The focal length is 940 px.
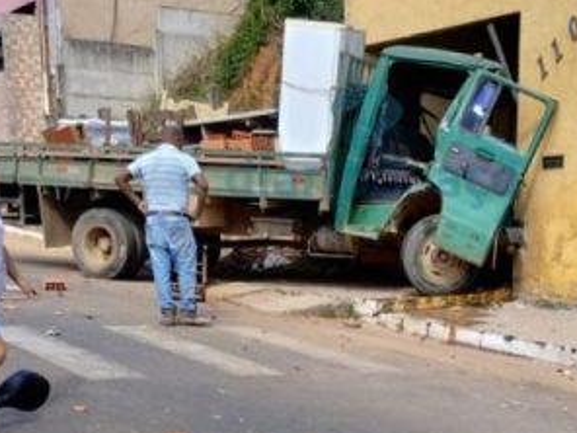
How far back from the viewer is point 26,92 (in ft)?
71.7

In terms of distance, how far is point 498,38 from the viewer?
34.8 feet

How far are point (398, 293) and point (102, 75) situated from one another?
43.1ft

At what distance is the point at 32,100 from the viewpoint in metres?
21.9

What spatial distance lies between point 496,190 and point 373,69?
2.07 metres

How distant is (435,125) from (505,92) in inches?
34.0

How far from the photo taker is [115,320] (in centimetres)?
859

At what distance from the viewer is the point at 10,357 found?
692 centimetres

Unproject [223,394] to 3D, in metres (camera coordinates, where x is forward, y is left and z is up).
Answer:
(6.02, 0.40, -1.10)

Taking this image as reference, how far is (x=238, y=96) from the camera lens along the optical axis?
19748 millimetres

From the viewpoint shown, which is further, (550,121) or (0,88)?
(0,88)

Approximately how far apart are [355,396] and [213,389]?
91 centimetres

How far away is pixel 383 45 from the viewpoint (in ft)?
40.1

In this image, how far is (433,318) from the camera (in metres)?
8.97

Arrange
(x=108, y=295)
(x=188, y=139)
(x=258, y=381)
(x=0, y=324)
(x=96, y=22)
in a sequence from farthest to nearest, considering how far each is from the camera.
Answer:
(x=96, y=22) > (x=188, y=139) > (x=108, y=295) > (x=0, y=324) > (x=258, y=381)

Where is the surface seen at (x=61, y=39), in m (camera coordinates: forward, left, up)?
(20.96, 4.95, 3.88)

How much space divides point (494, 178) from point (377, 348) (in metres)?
2.28

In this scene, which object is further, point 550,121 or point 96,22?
point 96,22

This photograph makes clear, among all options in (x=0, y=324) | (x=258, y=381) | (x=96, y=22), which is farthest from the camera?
(x=96, y=22)

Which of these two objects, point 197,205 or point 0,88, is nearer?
point 197,205

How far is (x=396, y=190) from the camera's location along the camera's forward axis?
994cm

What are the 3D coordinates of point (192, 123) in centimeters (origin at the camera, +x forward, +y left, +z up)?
(1723, 174, 168)

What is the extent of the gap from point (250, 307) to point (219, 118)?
25.3 ft
